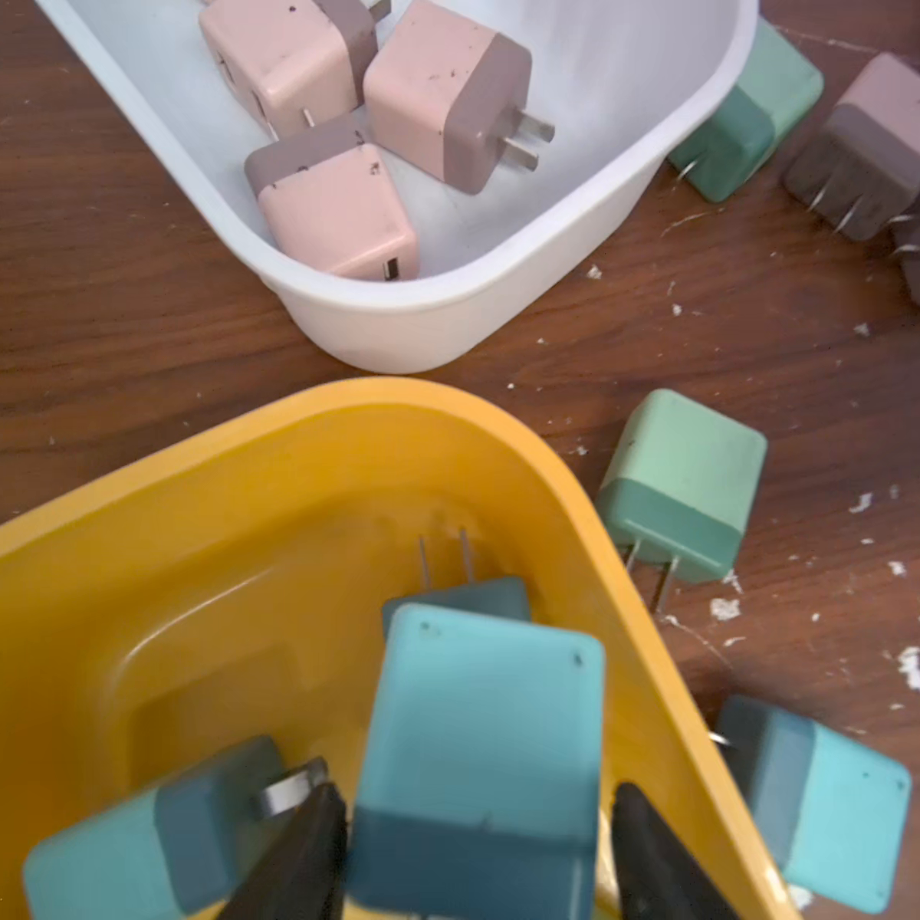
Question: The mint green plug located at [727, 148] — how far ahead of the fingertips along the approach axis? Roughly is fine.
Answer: 0.15 metres.

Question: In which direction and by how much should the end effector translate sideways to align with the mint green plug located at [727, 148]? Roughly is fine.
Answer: Right: 0.09 metres.

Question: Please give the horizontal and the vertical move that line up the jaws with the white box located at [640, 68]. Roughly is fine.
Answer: Right: 0.06 metres and up: 0.13 metres.

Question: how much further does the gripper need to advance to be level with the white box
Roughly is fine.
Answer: 0.15 metres.

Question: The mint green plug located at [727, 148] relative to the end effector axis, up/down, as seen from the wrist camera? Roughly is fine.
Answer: Up: 0.11 metres.

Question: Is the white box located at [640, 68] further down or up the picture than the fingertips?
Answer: Up.

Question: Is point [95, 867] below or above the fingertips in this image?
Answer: Below.

